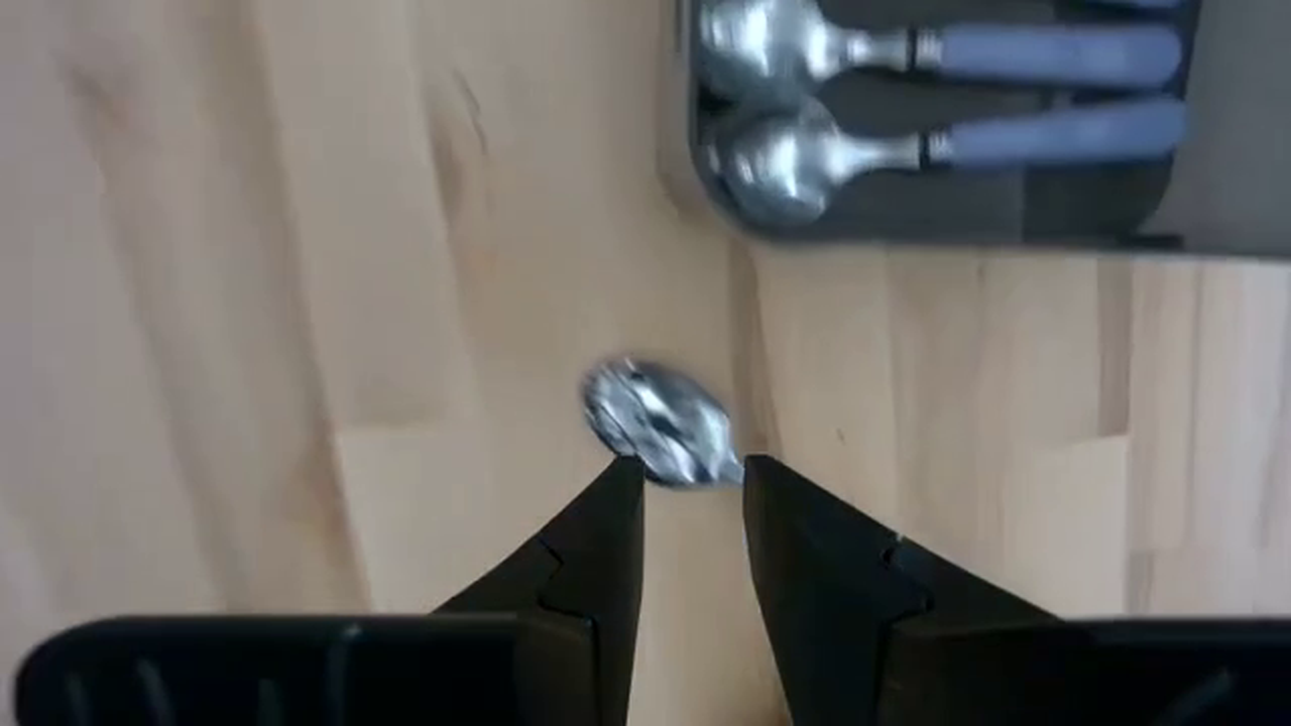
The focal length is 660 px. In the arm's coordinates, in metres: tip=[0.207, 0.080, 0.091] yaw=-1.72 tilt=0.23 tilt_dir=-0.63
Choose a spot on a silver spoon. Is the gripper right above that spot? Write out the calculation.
Silver spoon: pixel (652, 412)
Going straight down, the gripper lands at: (638, 374)
Offset right in the image ≈ 0.004 m
Offset up in the image ≈ -0.013 m
Image right, in the arm's axes = (cos(yaw), sin(yaw)) = (cos(-1.72), sin(-1.72)) = (-0.149, -0.989)
Image up, in the arm's axes = (-sin(yaw), cos(yaw)) = (0.989, -0.149)
Move = offset right × image right + offset up × image up = 0.004 × (-0.149, -0.989) + (-0.013) × (0.989, -0.149) = (-0.013, -0.002) m
New position = tip + move = (0.207, 0.080) + (-0.013, -0.002) = (0.194, 0.078) m
Distance to move = √((-0.013)² + (-0.002)²) = 0.013 m
Lined up (within 0.02 m)? 0.013 < 0.02, so yes
